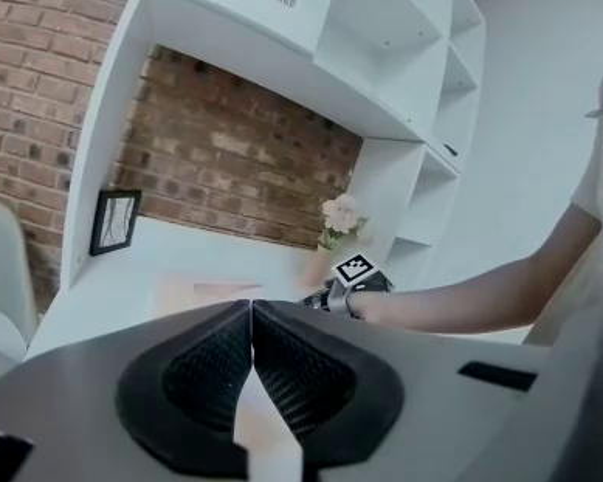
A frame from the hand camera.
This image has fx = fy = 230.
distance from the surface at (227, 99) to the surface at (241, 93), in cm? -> Roughly 4.7 cm.
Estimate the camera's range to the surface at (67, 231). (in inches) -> It's about 9.9 in away.
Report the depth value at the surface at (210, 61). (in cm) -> 41.7 cm from the camera.
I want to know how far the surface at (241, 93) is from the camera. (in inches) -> About 22.2 in from the camera.
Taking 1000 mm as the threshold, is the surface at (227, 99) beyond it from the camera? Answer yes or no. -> no
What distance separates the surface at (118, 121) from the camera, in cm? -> That's 33.3 cm.
